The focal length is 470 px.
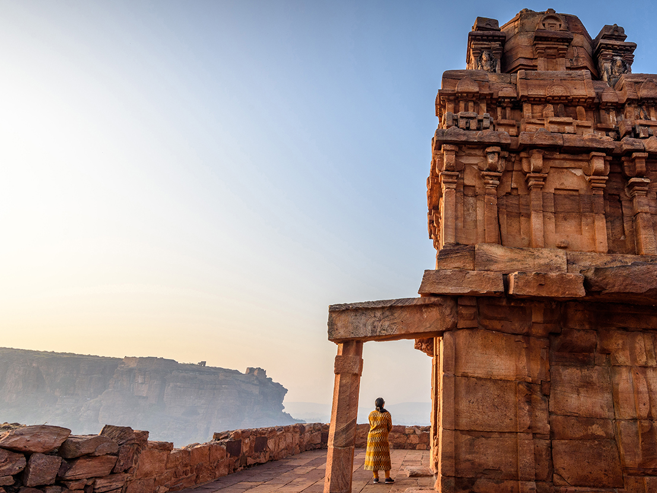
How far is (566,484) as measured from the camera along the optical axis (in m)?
4.80

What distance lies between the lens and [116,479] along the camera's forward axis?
259 inches

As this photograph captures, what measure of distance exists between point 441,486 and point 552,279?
253 cm

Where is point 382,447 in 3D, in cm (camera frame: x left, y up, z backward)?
(-88, -318, -738)

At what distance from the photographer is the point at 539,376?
5.15 m

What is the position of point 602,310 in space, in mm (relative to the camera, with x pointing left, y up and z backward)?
(-3315, -772, -5286)

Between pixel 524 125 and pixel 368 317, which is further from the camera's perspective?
pixel 524 125

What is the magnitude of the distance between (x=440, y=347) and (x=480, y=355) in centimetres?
73

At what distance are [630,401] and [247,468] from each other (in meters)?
7.44

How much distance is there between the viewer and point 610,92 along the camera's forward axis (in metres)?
6.77

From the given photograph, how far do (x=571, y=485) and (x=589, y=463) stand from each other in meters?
0.32

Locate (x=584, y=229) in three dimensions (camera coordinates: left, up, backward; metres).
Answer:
(-3.56, 0.23, -6.10)

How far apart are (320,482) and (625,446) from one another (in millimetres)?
5013

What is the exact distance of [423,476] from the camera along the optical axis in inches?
291

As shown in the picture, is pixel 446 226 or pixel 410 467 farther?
pixel 410 467

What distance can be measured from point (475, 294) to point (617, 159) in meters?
3.33

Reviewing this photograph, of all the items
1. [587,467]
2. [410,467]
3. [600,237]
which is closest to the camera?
[587,467]

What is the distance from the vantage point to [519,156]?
655 cm

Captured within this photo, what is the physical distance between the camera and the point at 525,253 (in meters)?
5.76

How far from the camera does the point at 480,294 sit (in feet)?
17.1

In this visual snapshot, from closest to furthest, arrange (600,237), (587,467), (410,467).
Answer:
(587,467), (600,237), (410,467)

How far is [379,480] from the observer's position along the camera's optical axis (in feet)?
24.3

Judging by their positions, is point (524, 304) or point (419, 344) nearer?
point (524, 304)
